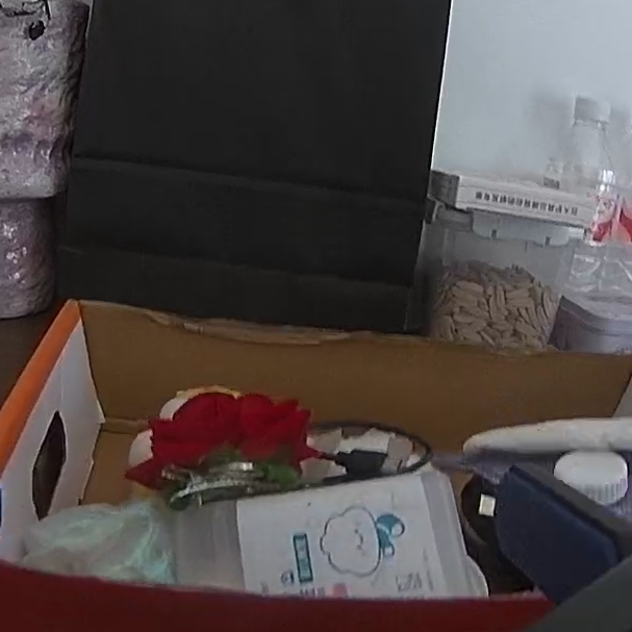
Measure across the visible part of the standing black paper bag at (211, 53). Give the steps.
True span ~ 25.0 cm
Endpoints: (86, 40), (440, 78)
Span in the image = sqrt((440 - 86)**2 + (78 - 40)**2) = 356 px
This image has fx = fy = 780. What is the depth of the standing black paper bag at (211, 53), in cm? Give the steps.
Distance from the camera = focal length * true span / span in the image = 780 * 25.0 / 356 = 54.8 cm
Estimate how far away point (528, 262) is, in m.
0.558
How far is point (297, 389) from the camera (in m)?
0.409
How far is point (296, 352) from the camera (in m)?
0.402
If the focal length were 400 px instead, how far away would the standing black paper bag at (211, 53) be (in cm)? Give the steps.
Distance from the camera = focal length * true span / span in the image = 400 * 25.0 / 356 = 28.1 cm
